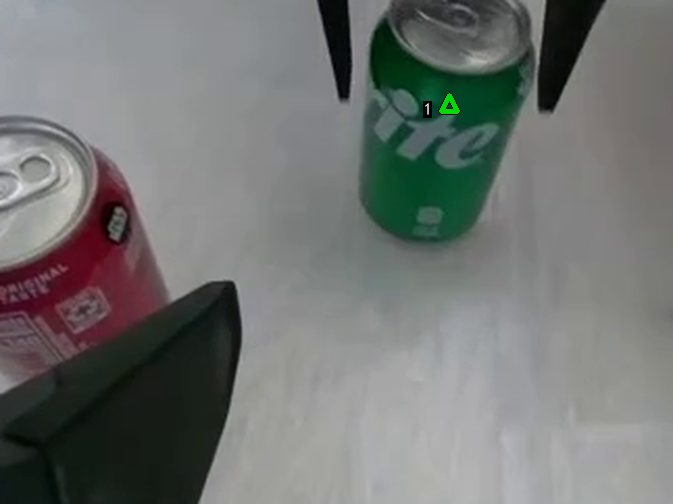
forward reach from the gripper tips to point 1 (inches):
6.1
